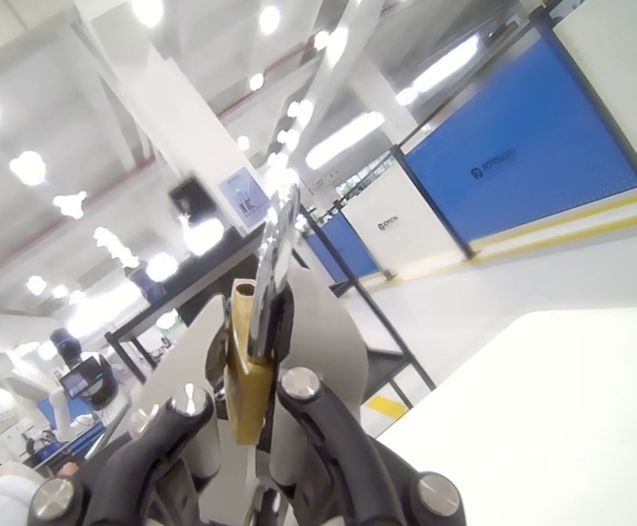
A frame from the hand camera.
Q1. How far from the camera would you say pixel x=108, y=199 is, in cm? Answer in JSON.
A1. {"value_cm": 672.4}

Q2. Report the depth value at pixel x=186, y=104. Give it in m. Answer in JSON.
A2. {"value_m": 4.494}

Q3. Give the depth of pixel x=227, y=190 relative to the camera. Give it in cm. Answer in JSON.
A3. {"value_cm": 457.3}

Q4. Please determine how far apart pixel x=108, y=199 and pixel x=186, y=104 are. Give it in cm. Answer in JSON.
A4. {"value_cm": 332.8}

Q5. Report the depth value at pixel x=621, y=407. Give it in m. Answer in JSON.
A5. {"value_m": 0.397}

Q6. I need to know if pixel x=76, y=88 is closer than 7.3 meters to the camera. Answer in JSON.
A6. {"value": true}

